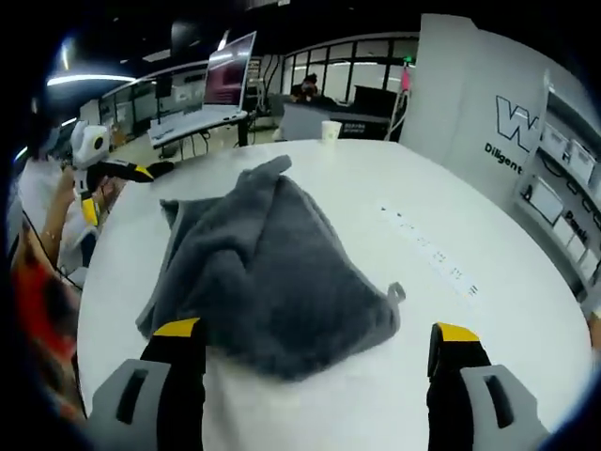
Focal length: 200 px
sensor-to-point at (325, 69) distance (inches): 146.6
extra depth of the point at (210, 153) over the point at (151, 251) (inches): 12.8
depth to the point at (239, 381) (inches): 5.5
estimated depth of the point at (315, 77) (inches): 94.8
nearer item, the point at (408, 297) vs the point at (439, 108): point at (408, 297)
